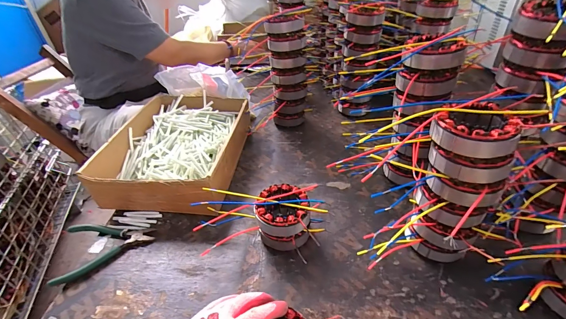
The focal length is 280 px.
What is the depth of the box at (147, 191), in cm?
63.4
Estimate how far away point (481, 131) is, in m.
0.318
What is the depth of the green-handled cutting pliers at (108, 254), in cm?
48.8
